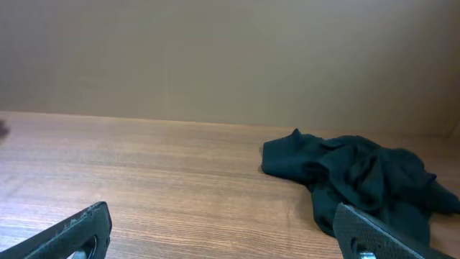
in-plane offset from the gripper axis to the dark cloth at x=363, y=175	0.201 m right / 0.136 m down.
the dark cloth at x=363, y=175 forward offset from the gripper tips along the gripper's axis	0.216 m.
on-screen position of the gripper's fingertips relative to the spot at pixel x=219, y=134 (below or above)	Below.
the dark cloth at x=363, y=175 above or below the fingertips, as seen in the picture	Above.
